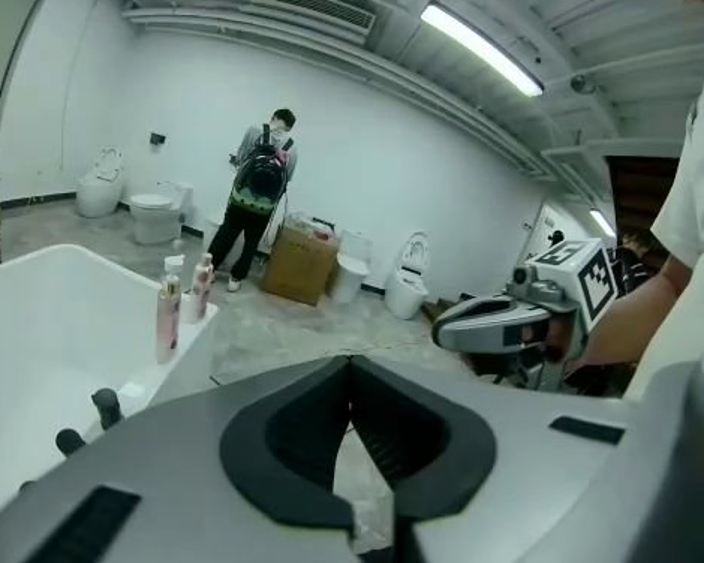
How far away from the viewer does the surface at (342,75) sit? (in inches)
77.6 in.
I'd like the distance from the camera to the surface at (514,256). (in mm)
3284 mm.
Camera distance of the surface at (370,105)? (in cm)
216.2 cm.
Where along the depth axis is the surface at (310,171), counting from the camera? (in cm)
237.6 cm.
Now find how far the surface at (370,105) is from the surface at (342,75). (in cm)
49.6 cm.
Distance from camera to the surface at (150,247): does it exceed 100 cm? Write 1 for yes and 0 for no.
1
